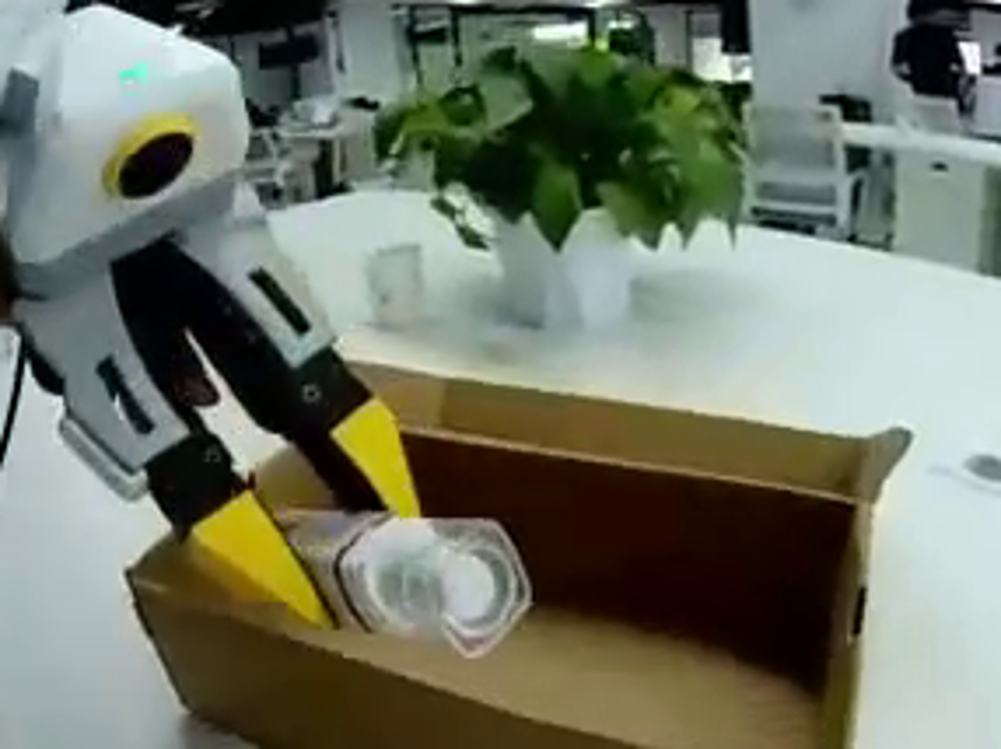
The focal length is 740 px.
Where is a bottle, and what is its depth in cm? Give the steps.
Position in the image: (428, 579)
Opposite edges: (402, 634), (410, 519)
Size in pixels = √((410 - 402)² + (634 - 519)²) = 115 px
True size ≈ 2.9 cm
Distance = focal length · true size / size in pixels = 740 · 2.9 / 115 = 18.7 cm
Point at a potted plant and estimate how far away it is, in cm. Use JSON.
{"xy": [582, 152], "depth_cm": 64.7}
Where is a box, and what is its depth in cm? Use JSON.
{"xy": [691, 544], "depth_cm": 34.0}
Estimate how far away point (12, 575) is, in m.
0.446
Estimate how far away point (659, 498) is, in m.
0.339
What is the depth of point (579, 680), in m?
0.334
